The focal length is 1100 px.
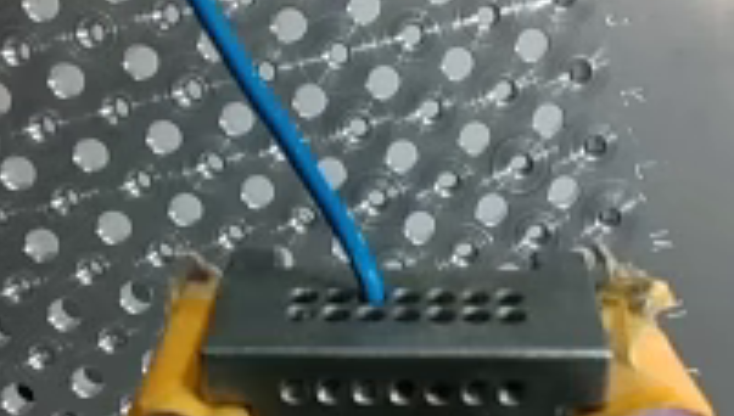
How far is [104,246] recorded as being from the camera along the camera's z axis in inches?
12.25

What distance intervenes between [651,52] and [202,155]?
132mm

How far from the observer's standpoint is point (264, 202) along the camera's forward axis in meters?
0.321

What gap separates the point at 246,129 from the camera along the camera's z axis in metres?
0.316

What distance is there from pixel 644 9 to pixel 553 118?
0.040 meters

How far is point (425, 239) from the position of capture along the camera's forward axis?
32.7cm

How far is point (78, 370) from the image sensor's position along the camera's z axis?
12.38 inches

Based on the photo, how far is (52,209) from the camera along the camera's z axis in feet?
1.010

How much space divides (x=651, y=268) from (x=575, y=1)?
0.082 m

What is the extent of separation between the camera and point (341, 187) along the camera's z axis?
1.068ft

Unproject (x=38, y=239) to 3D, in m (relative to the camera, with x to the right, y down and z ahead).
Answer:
(-0.091, 0.009, 0.309)

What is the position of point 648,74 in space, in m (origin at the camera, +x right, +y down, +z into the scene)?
(0.081, -0.038, 0.317)

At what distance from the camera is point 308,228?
32.4 cm

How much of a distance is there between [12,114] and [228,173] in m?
0.060

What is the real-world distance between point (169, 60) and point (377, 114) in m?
0.061

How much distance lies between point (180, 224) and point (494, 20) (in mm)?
107

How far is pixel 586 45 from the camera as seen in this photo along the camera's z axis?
316 mm

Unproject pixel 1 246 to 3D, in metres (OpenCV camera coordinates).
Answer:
(-0.101, 0.011, 0.308)
